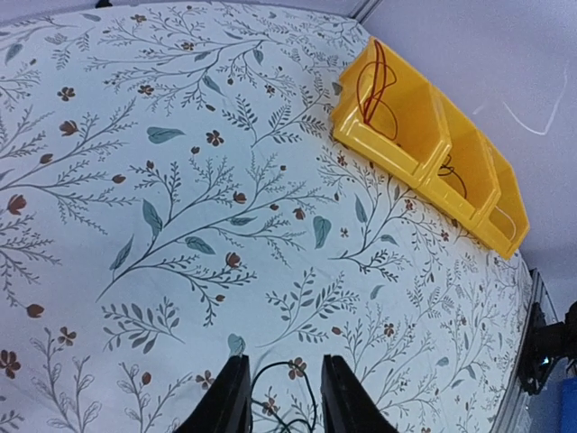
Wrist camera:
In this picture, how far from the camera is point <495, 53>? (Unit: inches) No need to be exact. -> 18
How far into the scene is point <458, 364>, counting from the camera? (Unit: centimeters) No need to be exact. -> 29
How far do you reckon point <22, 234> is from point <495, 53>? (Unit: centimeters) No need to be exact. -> 75
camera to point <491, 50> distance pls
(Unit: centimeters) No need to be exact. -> 46
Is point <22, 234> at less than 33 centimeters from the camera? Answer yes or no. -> yes
